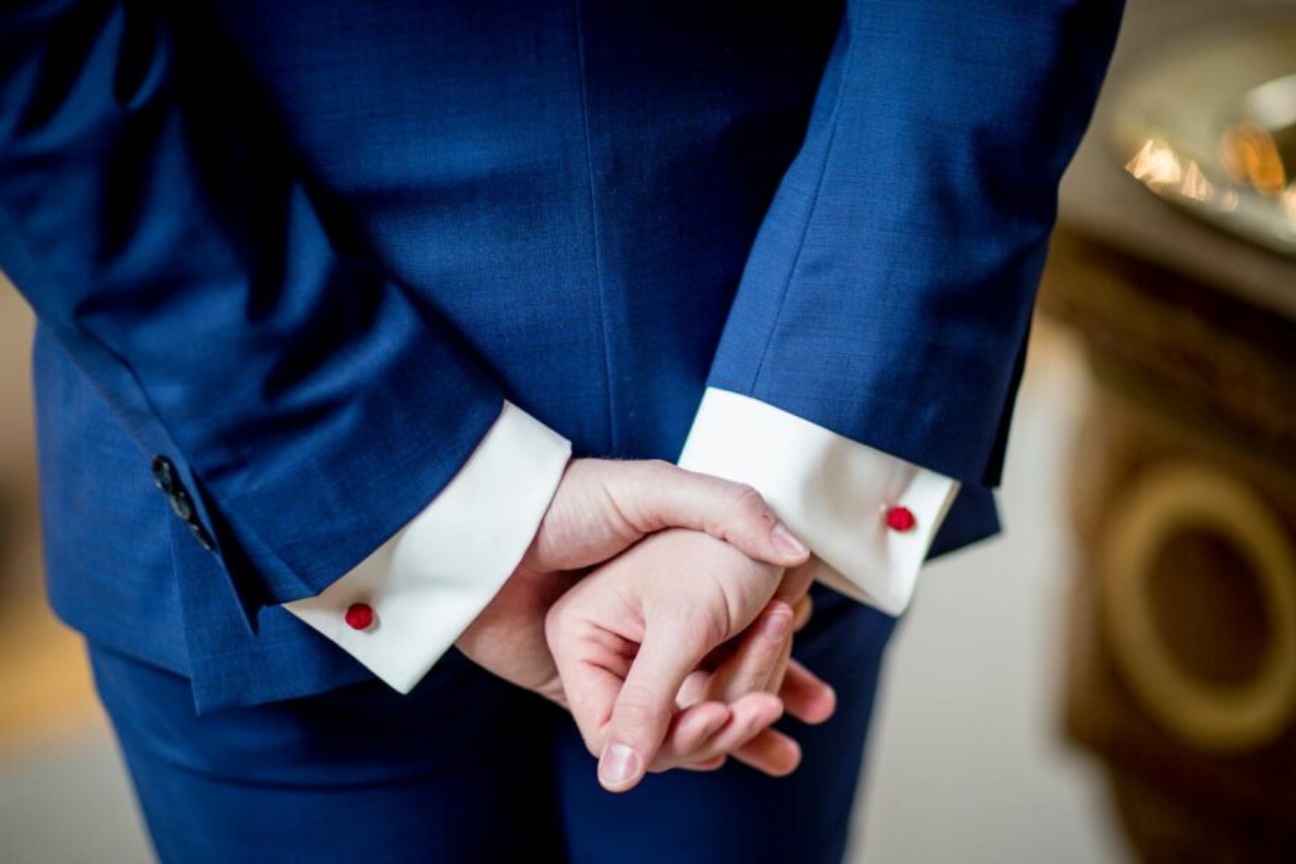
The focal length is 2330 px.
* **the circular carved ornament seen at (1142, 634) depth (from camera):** 1.528 metres
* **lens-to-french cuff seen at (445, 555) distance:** 0.795 metres
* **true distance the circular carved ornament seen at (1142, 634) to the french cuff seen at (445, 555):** 0.833 metres
